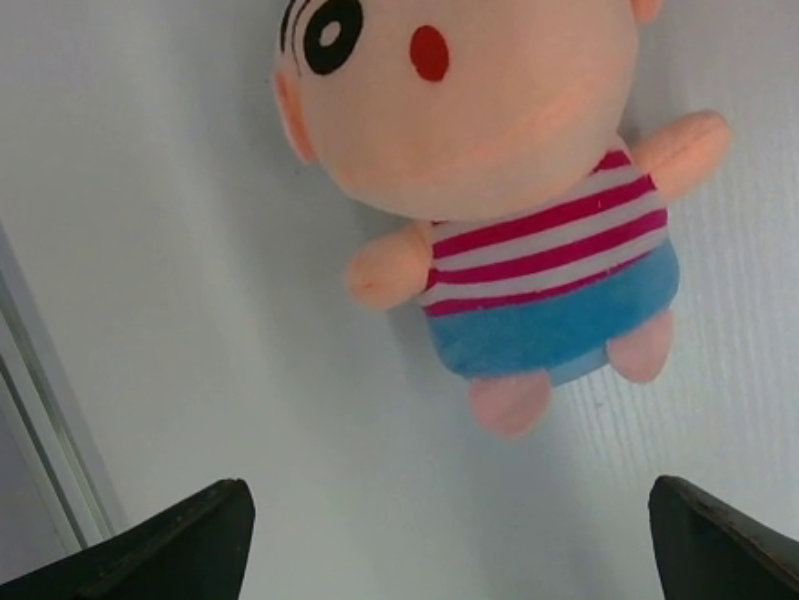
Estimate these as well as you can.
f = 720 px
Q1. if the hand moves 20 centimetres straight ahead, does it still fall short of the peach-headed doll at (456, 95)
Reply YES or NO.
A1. NO

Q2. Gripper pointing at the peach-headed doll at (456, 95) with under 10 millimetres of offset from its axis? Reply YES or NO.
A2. NO

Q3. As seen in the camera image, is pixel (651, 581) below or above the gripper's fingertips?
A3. below

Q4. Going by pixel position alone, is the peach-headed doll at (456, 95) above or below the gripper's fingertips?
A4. above

